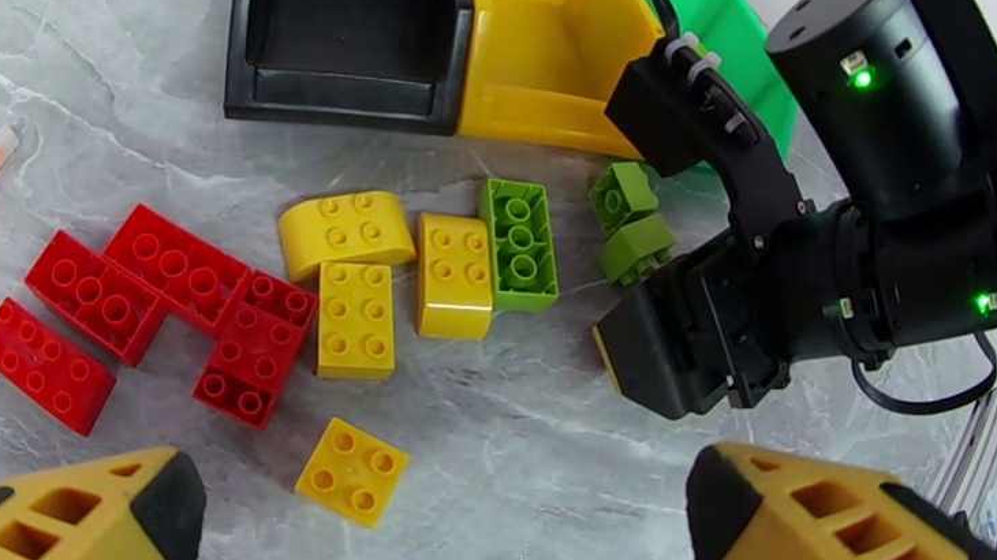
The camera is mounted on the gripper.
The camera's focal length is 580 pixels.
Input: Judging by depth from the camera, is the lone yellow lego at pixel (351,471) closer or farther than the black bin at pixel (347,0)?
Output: Closer.
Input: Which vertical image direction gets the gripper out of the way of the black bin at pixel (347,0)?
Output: Down.
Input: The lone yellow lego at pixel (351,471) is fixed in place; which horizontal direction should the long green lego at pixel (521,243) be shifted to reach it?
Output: Left.
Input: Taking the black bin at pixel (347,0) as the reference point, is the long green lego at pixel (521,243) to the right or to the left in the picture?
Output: Right.
